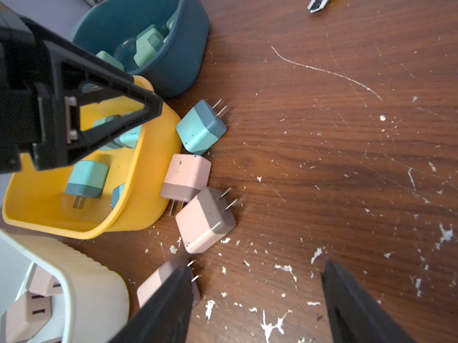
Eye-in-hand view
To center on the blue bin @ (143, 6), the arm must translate left.
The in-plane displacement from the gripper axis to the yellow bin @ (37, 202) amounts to 13.1 in to the left and 4.5 in down.
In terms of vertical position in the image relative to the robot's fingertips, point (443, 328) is further down.
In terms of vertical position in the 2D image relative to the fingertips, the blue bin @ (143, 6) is further up.
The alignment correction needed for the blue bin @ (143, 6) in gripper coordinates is 7.0 in to the left and 5.6 in up.
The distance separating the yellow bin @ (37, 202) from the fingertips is 15.8 in.
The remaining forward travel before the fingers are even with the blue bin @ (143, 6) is 13.4 in.
